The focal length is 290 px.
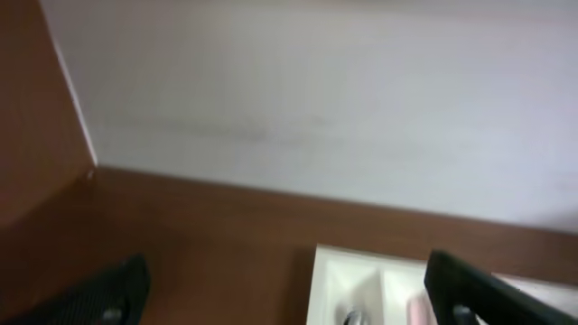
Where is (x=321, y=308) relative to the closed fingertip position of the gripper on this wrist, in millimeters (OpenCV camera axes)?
(40, 143, 260)

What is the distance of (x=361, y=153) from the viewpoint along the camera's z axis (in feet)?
1.87

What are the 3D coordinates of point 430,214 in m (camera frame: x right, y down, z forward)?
(0.287, 0.105, 0.597)

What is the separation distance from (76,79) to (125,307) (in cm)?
68.7

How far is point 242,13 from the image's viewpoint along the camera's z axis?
0.48 m

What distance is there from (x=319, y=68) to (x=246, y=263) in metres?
0.35

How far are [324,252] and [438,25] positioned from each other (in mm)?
379

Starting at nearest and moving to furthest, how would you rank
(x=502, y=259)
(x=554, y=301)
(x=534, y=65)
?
(x=554, y=301) < (x=534, y=65) < (x=502, y=259)

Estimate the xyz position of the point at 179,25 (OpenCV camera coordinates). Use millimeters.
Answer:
(-193, -240, 507)

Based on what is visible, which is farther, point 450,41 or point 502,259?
point 502,259

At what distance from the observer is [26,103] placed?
0.52 metres

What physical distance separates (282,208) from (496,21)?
0.47 metres

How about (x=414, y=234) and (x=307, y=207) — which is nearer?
(x=414, y=234)

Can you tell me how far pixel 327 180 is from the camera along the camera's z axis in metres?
0.62

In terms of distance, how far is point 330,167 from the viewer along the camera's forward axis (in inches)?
23.56

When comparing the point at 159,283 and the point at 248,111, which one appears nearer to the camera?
the point at 159,283

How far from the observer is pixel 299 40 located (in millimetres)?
484

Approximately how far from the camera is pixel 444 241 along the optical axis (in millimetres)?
532

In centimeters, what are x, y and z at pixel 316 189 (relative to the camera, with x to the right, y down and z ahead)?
(5.7, 5.6, 63.3)

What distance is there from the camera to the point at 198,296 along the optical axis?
42.0 cm

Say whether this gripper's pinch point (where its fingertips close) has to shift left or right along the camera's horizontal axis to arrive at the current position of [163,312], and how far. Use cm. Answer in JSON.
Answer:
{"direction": "left", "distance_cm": 17.1}

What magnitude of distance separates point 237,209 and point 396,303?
33.1 cm

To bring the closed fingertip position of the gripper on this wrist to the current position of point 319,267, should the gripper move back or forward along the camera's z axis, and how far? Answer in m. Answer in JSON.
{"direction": "forward", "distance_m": 0.316}

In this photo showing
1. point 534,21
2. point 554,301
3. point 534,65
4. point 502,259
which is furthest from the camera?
point 502,259

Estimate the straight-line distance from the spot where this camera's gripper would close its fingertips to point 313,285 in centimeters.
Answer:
31.8

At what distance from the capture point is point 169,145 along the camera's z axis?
645 millimetres

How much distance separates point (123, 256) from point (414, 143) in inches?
21.34
